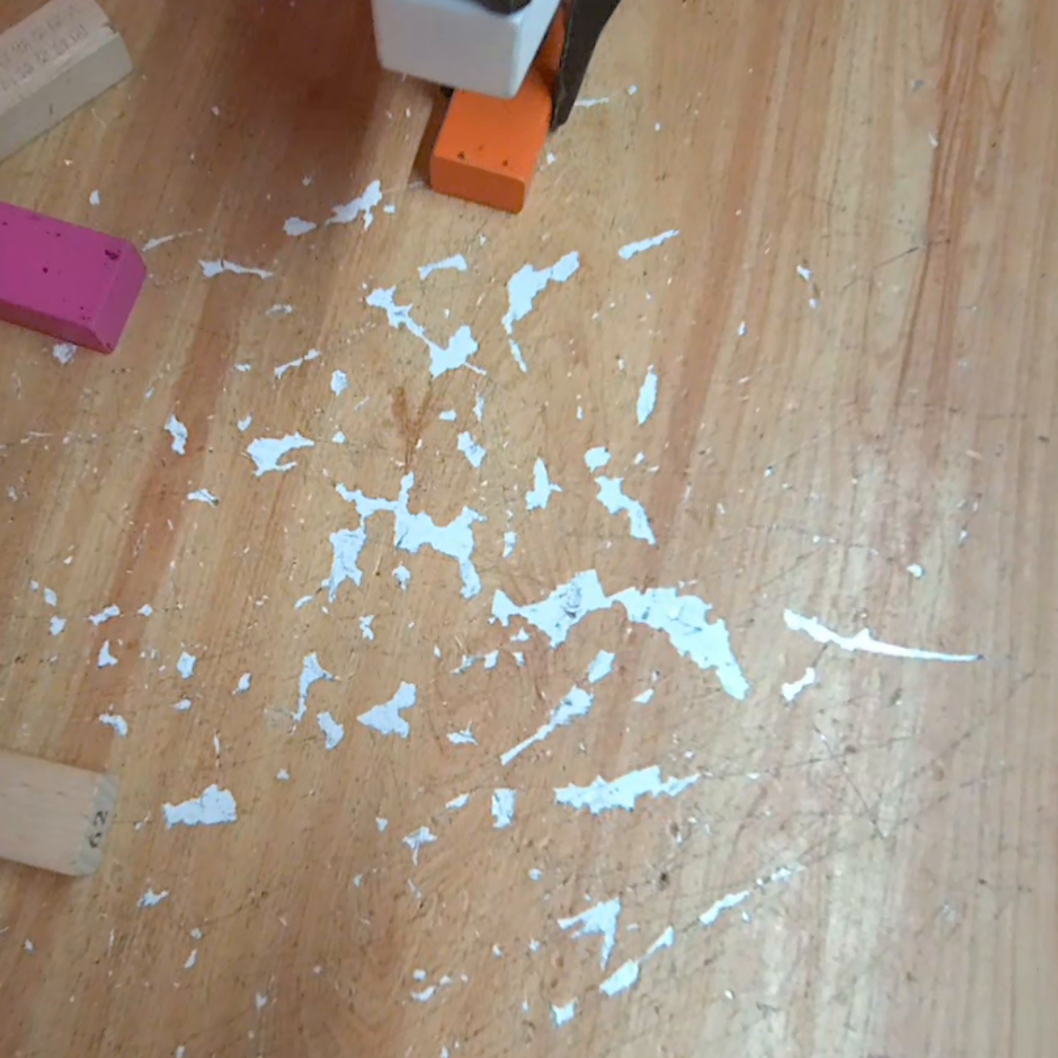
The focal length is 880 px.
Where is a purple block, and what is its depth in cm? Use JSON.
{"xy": [39, 273], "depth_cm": 25.8}
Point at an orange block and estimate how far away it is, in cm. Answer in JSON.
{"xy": [494, 137], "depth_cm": 26.2}
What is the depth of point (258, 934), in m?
0.229
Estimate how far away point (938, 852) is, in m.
0.225
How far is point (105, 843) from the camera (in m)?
0.235
